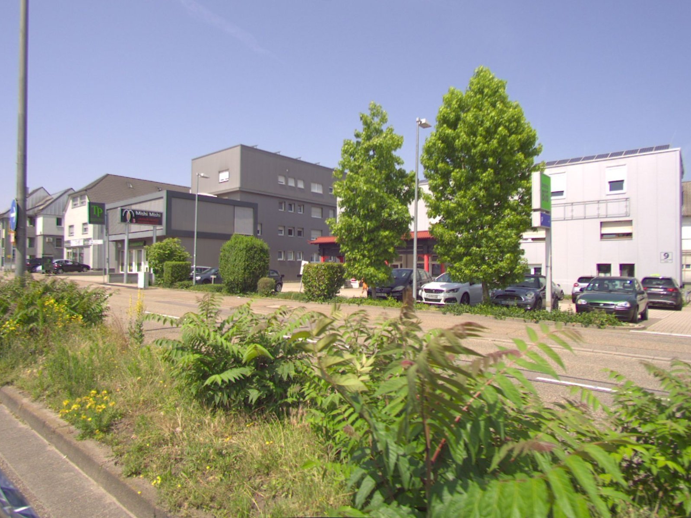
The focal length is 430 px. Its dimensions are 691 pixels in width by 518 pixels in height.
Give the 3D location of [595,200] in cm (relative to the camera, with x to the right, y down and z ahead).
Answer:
(1662, -376, 2940)

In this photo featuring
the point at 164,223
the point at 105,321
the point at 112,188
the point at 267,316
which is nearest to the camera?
the point at 105,321

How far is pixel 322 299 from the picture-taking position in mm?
18042

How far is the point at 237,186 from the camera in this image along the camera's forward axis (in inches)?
1766

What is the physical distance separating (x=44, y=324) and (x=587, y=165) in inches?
1262

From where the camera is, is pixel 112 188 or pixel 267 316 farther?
pixel 112 188

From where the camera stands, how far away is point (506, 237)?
13140 millimetres

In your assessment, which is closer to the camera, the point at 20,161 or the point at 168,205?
the point at 20,161

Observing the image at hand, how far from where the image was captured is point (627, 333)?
10.9m

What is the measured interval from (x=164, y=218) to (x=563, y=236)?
30786 mm

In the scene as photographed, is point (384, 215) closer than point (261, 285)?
Yes

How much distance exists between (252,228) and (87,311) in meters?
35.7

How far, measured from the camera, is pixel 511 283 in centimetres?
1361

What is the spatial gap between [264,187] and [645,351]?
4197cm

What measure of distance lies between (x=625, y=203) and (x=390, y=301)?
20.9 metres

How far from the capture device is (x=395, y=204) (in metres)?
16.0

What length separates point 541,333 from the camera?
436 inches

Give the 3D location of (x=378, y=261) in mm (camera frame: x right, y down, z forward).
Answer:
(1297, 90, 16896)

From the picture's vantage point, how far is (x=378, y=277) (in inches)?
645

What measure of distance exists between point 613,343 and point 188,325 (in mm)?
10308

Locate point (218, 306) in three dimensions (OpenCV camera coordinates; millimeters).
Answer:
(-5262, 1917, 17597)

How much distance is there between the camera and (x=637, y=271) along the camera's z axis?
91.4 ft

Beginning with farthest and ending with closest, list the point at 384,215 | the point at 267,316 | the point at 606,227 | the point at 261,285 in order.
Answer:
the point at 606,227 → the point at 261,285 → the point at 384,215 → the point at 267,316
